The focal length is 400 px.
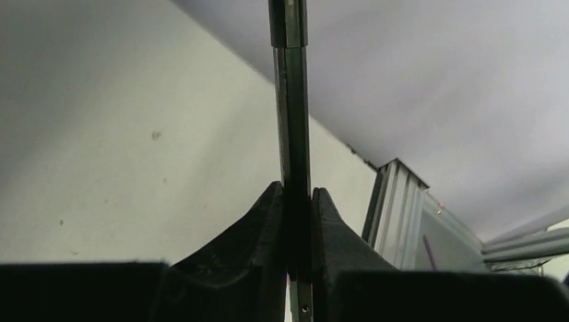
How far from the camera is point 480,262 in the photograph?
2.514ft

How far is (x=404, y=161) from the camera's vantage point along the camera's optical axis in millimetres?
693

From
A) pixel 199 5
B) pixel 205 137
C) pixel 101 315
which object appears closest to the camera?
pixel 101 315

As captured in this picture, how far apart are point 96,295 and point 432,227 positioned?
743 mm

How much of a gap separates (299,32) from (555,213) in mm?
777

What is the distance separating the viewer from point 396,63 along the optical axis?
0.549 metres

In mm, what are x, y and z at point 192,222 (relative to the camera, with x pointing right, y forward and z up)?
(-101, 453, -68)

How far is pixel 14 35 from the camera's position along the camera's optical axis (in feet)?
1.353

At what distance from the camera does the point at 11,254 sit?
0.352m

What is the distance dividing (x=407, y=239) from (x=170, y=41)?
0.474 m

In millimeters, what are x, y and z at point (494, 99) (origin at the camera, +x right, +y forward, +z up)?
(299, 541, 88)

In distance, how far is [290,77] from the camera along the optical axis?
10.4 centimetres

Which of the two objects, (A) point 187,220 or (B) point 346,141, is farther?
(B) point 346,141

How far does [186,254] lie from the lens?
1.435 feet

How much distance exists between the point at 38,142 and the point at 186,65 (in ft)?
0.648

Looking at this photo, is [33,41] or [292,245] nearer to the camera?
[292,245]

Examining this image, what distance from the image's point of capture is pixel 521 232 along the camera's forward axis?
75.1cm

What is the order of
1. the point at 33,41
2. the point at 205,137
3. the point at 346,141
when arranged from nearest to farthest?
the point at 33,41, the point at 205,137, the point at 346,141

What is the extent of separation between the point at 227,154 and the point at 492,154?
1.383ft

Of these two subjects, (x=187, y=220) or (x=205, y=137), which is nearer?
(x=187, y=220)

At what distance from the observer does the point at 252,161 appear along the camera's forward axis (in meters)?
0.528

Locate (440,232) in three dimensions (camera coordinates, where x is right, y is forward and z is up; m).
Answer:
(0.288, 0.720, -0.133)

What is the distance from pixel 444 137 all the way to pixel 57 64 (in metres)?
0.535
